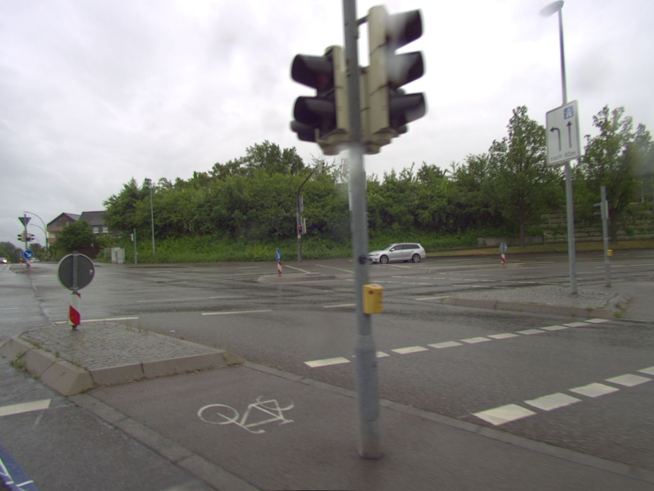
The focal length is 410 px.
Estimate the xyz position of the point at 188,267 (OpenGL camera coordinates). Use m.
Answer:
(-10.62, -1.67, -30.97)

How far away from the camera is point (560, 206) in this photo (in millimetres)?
43432

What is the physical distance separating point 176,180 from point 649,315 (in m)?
56.2

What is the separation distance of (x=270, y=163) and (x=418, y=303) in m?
42.2

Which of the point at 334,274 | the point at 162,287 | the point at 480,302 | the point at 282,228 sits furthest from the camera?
the point at 282,228

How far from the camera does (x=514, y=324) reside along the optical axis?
74.9 ft

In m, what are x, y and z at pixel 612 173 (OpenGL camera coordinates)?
(25.72, 6.30, -37.53)

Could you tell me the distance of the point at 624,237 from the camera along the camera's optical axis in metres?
44.3

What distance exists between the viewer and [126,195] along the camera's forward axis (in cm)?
4783

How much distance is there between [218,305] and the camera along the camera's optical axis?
1063 centimetres

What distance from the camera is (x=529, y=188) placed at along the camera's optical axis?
35488 millimetres

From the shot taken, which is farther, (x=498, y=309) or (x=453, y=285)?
(x=453, y=285)

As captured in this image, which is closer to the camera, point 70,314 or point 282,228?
point 70,314

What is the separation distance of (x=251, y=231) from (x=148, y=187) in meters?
17.5

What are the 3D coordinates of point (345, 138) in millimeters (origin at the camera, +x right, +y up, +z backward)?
(131, 747, -2950)

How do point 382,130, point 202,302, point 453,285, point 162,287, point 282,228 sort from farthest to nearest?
point 282,228, point 162,287, point 453,285, point 202,302, point 382,130

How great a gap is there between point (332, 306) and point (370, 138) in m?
8.07

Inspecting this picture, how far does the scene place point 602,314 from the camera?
886 centimetres

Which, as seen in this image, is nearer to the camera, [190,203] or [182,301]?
[182,301]

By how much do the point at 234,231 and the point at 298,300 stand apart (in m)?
31.4

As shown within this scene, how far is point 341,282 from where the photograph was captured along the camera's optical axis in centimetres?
1686

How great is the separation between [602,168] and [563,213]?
18.2ft

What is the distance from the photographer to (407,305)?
10486mm
